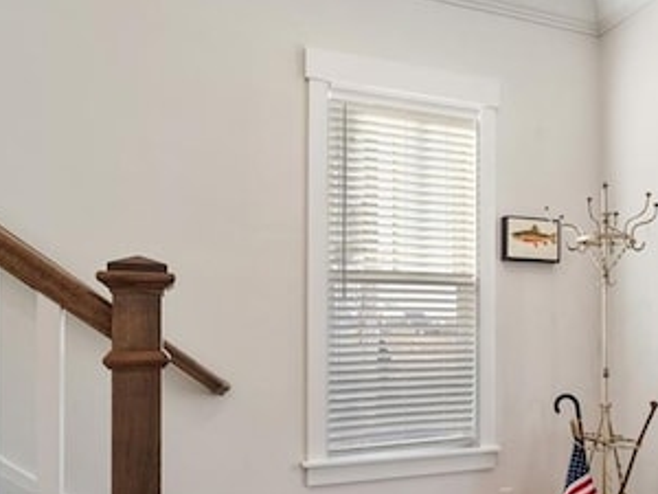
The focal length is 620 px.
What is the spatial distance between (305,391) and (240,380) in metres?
0.29

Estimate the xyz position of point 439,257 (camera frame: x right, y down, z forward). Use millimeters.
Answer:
(556, 60, 3020)

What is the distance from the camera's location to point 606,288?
300 cm

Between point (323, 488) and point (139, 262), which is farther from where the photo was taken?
point (323, 488)

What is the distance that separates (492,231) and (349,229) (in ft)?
2.39

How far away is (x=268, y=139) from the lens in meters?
2.91

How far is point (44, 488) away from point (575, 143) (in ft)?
9.53

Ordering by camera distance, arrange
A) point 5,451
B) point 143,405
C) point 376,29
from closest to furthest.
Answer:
point 143,405 → point 5,451 → point 376,29

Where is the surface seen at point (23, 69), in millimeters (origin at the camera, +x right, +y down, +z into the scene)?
(-1141, -660, 2773)

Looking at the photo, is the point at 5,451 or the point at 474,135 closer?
the point at 5,451

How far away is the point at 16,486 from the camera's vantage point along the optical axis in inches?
99.6

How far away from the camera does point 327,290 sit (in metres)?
2.87

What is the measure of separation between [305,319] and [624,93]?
2.03 meters

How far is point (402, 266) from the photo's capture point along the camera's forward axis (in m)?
2.97

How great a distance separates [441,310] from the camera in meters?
2.99

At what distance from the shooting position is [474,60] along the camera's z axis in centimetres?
319

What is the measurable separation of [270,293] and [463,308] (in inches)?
37.1

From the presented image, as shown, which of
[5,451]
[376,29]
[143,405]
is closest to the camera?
[143,405]

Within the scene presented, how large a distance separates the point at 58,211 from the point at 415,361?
5.31 ft

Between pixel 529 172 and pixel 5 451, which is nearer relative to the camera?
pixel 5 451

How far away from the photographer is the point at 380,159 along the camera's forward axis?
9.88ft

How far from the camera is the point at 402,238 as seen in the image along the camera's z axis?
2.99m

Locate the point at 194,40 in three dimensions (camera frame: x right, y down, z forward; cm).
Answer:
(-53, -85, 291)
